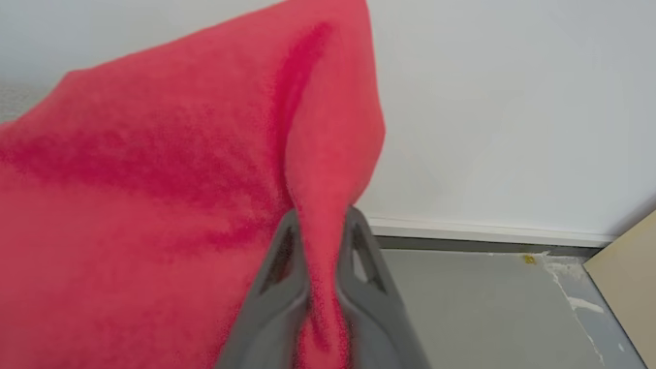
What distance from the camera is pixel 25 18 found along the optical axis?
380 mm

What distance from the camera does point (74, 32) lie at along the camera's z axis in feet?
1.309

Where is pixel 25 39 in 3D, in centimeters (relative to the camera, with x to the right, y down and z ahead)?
(-25.2, -12.1, 39.2)

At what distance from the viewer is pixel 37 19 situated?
0.382 metres

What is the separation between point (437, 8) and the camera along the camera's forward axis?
1.412 ft

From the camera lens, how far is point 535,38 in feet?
1.548

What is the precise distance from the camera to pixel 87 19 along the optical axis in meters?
0.395

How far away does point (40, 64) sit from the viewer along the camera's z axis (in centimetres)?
41.2

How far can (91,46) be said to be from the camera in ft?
1.351

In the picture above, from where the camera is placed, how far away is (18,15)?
0.376 metres
